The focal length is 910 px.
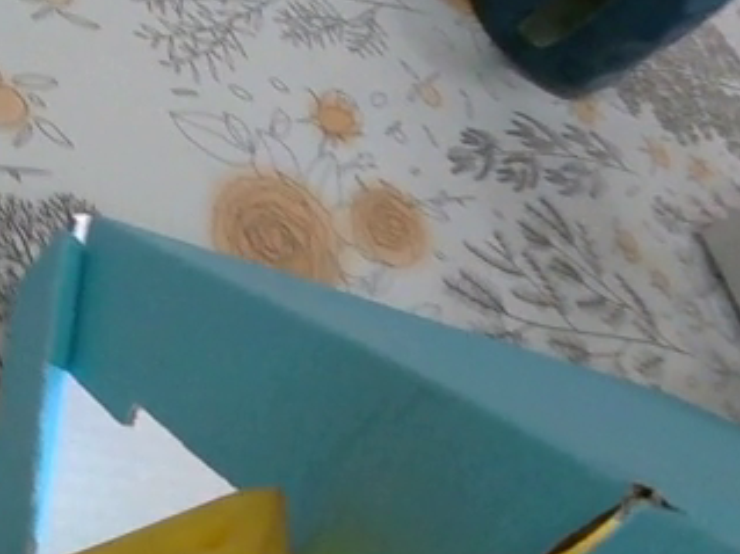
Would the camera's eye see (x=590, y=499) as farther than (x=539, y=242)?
No

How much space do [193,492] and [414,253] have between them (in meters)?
0.106

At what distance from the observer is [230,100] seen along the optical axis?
0.844 feet

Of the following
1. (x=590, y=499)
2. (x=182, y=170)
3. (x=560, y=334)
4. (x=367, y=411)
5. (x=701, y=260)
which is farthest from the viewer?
(x=701, y=260)

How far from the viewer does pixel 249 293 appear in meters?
0.121

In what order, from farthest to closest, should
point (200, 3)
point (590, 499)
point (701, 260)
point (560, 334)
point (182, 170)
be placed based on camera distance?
point (701, 260) → point (560, 334) → point (200, 3) → point (182, 170) → point (590, 499)

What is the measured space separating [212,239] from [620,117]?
0.226 m

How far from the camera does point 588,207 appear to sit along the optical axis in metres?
0.345

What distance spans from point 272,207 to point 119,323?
0.105 m

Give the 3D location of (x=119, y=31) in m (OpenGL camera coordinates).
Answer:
(-0.069, 0.068, -0.243)

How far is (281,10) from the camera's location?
0.943 ft

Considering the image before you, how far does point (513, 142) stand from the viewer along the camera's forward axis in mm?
333

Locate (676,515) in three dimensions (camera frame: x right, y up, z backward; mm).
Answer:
(24, -18, -72)

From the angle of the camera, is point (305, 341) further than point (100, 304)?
No

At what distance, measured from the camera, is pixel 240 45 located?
26.9 cm

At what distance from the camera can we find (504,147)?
329mm

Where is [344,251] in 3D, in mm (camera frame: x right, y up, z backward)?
(-7, 8, -260)

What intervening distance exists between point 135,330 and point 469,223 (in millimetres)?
171

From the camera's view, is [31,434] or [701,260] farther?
[701,260]

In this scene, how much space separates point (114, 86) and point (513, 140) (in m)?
0.157

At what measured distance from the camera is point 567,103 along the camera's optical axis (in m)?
0.370

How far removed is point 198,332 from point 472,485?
0.184ft

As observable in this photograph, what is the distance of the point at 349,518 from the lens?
9.8 cm
